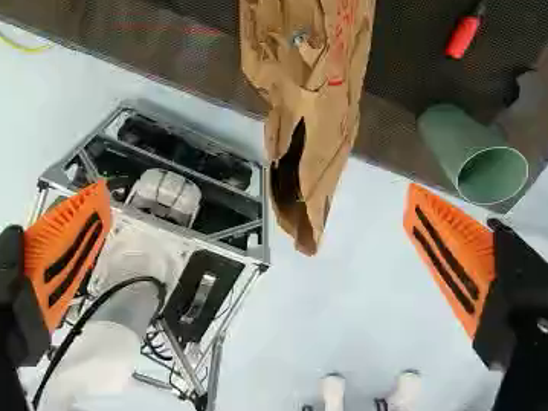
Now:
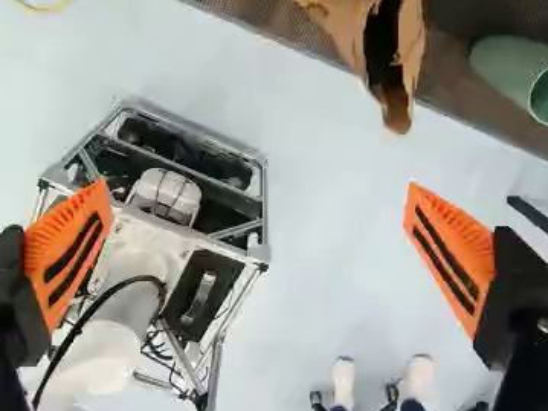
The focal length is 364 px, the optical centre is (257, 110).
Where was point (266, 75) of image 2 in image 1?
hidden
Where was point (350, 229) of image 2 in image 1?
[335, 251]
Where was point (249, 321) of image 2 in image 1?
[239, 340]
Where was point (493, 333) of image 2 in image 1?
on the gripper
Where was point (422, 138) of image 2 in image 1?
hidden
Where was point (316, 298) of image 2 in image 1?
[304, 317]
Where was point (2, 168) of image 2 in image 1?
out of view
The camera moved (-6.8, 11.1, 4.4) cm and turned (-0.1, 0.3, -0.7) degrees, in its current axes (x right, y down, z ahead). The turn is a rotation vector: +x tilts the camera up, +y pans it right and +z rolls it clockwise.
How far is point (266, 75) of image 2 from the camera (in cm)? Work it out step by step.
Same point in image 1: hidden, so can't triangulate
Depth by eye ≈ 130.3 cm
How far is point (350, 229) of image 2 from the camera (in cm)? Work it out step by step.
Same point in image 1: (335, 251)
Lens distortion: small
Corrected for the turn = (335, 251) rotated by (0.1, -0.3, 0.7) degrees = (331, 251)
Disparity in y = 251 − 229 = 22 px
Pixels from centre = 251 − 110 = 141 px
Depth = (focal length × move down − pixels from centre × move ahead) ÷ disparity = (364 × 11.1 − 141 × 4.4) ÷ 22 = (4040.4 − 620.4) ÷ 22 = 3420 ÷ 22 = 155.5 cm
